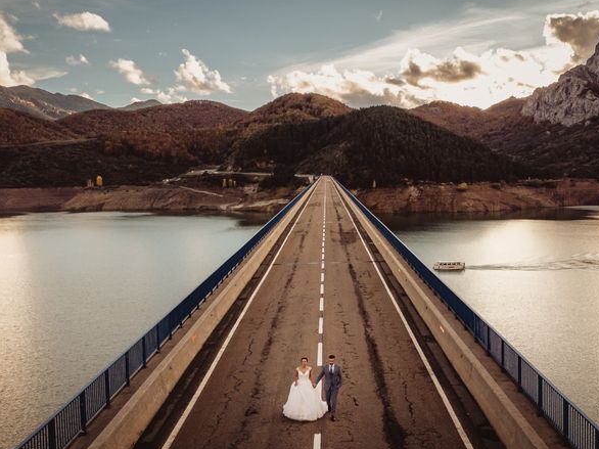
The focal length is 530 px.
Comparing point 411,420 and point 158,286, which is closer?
point 411,420

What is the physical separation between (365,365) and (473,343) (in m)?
3.36

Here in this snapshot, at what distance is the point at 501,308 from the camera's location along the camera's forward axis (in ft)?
119

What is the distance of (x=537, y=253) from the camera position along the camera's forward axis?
6050 centimetres

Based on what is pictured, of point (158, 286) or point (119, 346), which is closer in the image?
point (119, 346)

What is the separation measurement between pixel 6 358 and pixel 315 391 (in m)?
20.6

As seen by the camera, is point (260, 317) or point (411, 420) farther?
point (260, 317)

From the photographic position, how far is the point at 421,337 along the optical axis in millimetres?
18565

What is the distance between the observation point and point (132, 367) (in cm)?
1382

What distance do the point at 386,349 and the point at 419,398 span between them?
3.81 meters

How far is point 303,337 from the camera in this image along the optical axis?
1882cm

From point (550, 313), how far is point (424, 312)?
18533 millimetres

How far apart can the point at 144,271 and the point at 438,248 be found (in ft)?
114

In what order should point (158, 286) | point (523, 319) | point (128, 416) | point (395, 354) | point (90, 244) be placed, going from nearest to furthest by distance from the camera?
1. point (128, 416)
2. point (395, 354)
3. point (523, 319)
4. point (158, 286)
5. point (90, 244)

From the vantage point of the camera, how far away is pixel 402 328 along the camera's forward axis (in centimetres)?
1953

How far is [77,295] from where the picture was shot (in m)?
42.1

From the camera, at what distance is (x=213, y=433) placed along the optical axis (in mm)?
11951

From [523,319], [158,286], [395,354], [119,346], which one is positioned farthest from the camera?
[158,286]

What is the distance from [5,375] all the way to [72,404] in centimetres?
1584

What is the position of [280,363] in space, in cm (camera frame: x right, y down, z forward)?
(-57, 423, 1625)

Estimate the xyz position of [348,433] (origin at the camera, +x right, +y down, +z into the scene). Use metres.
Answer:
(1.07, 4.61, 11.79)

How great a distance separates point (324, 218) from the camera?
186 feet

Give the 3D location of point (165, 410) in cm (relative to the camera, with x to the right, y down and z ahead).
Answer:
(-331, 458, 1322)
